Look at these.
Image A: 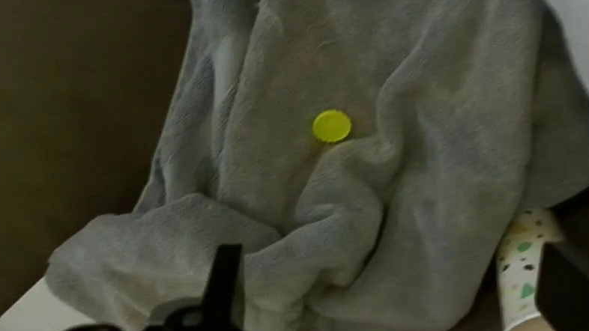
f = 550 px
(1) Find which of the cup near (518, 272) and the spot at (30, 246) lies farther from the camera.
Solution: The spot at (30, 246)
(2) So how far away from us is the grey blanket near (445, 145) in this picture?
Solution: 44.6 cm
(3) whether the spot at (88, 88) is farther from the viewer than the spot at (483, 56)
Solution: Yes
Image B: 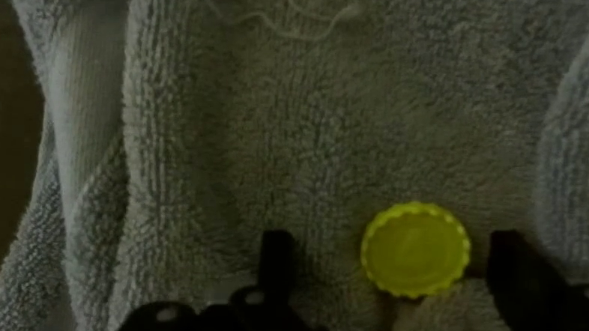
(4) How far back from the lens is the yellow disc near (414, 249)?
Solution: 15.3 cm
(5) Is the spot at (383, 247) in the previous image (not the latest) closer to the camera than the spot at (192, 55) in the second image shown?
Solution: No
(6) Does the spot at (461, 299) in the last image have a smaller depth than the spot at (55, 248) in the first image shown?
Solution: Yes
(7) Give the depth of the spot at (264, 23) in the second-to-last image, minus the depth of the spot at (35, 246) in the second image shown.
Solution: 24.3 cm
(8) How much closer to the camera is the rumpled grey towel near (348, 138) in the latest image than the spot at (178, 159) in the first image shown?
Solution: 31.9 cm
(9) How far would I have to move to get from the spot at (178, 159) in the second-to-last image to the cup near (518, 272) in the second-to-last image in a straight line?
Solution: 30.3 cm
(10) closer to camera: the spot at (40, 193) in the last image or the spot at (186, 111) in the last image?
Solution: The spot at (186, 111) in the last image
